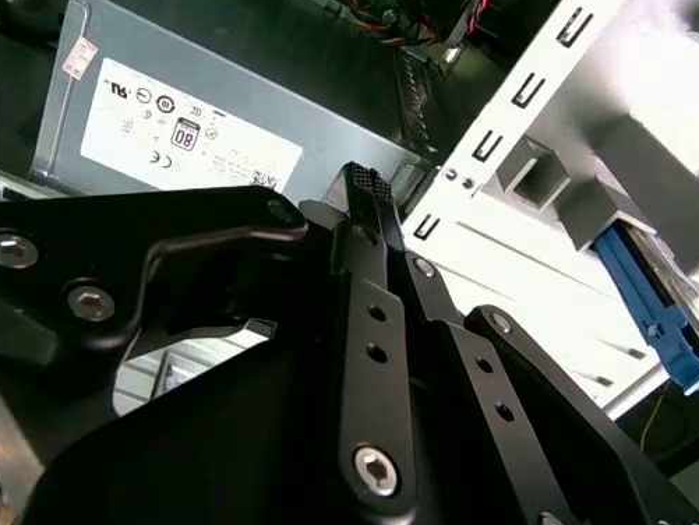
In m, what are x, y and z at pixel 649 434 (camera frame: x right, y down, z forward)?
(0.950, 0.545, 1.807)

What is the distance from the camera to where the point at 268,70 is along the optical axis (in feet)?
0.649

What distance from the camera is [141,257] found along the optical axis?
0.083 m

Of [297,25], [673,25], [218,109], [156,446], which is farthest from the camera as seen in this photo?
[673,25]

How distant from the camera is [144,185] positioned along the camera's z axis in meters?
0.216

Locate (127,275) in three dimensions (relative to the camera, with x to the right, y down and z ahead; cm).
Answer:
(-3.2, 0.2, 7.8)

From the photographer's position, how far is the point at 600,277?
438 millimetres

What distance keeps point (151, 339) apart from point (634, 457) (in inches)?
3.30

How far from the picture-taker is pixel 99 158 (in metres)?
0.209

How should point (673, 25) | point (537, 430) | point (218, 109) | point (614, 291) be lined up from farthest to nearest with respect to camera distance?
point (614, 291)
point (673, 25)
point (218, 109)
point (537, 430)

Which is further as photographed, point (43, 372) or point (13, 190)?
point (13, 190)

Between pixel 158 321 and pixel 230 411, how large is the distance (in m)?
0.029

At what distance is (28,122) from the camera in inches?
10.22

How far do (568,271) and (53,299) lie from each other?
1.384ft

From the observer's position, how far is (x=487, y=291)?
0.448 m

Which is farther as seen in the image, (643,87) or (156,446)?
(643,87)

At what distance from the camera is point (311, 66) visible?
8.80 inches

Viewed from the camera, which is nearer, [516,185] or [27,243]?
[27,243]

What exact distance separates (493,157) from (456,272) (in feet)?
0.833

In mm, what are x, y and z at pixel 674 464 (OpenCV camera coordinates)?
(1056, 654, 1860)

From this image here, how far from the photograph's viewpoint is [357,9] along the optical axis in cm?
30.2

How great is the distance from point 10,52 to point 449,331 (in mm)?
325

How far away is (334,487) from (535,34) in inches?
6.05
